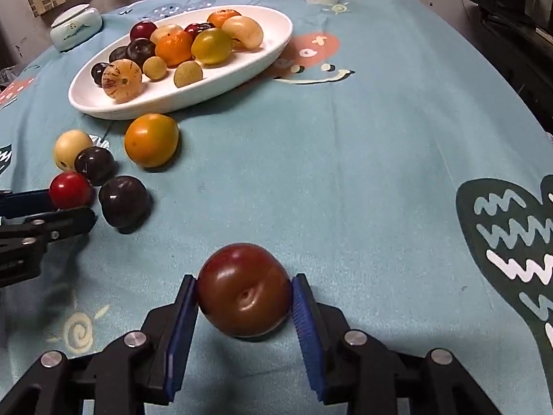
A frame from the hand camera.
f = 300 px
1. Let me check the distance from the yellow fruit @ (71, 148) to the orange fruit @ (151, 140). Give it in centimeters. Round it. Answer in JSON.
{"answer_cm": 8}
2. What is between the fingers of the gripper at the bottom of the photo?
A round, reddish-brown fruit
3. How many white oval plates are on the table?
There is one white oval plate.
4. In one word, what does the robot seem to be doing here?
Grasping
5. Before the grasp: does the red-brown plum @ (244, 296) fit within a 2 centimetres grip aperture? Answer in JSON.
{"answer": false}
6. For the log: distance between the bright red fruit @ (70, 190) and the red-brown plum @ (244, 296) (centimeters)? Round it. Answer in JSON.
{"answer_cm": 15}
